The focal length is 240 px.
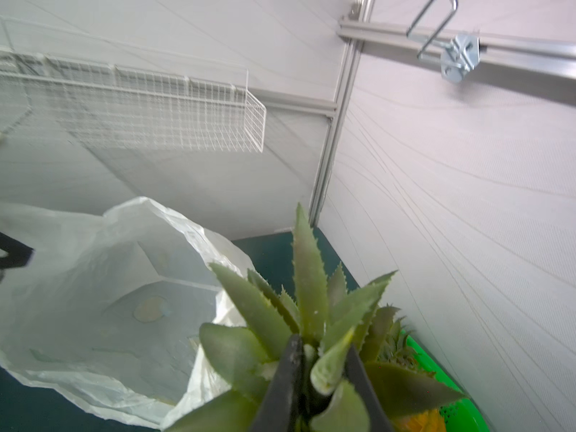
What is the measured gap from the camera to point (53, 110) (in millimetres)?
484

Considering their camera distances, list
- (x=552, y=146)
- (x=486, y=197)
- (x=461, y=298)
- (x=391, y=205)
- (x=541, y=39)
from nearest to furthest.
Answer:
(x=541, y=39) → (x=552, y=146) → (x=486, y=197) → (x=461, y=298) → (x=391, y=205)

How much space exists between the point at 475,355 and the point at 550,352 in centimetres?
12.1

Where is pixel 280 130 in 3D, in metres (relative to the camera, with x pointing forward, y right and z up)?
(0.669, -0.016, 0.220)

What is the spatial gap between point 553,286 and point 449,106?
0.319 m

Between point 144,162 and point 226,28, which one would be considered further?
point 144,162

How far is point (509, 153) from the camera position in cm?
34.7

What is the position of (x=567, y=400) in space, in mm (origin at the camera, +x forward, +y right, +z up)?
(309, 405, -250)

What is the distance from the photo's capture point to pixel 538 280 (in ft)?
1.088

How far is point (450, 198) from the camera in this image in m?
0.442

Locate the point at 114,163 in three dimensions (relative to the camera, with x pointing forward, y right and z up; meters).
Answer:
(0.577, -0.374, 0.108)

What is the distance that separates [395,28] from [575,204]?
1.347 ft

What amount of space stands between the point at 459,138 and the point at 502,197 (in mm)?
120

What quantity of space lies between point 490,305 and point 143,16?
2.560 ft

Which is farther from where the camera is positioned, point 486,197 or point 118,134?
point 118,134

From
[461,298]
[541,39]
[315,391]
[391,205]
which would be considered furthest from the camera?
[391,205]

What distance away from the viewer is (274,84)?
590mm

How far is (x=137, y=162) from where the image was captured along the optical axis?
591mm

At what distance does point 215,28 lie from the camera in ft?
1.627

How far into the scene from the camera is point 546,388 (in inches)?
13.01

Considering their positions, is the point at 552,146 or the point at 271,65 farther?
the point at 271,65

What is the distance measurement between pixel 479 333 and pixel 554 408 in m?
0.121

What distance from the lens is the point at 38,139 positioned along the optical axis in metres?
0.502
